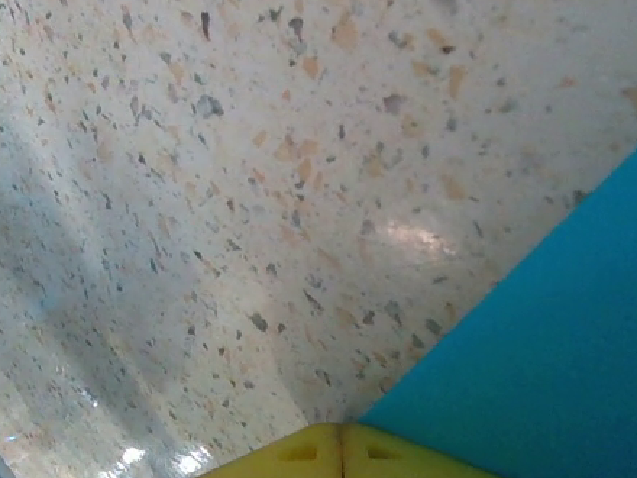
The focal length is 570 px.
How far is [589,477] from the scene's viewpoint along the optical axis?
0.064 metres

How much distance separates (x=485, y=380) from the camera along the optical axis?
0.070 m

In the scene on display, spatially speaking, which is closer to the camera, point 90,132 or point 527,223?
point 527,223

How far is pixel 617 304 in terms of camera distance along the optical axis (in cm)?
5.7

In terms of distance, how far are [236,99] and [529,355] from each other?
0.053 m

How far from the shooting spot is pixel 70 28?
107mm

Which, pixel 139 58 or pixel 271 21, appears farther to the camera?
pixel 139 58

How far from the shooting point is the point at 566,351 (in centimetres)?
6.2

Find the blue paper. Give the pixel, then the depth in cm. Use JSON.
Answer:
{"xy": [626, 367], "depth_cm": 5.8}

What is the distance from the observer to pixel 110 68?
0.336ft

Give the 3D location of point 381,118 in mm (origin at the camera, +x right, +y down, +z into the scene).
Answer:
(8, -14, 67)

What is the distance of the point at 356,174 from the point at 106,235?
75 millimetres

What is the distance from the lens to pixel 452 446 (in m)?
0.074

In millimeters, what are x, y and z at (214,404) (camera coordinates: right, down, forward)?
(-22, 35, 119)

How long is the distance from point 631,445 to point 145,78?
0.088 meters

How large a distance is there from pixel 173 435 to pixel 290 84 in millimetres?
99

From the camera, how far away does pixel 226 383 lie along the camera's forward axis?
0.113 metres

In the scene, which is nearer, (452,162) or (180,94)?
(452,162)
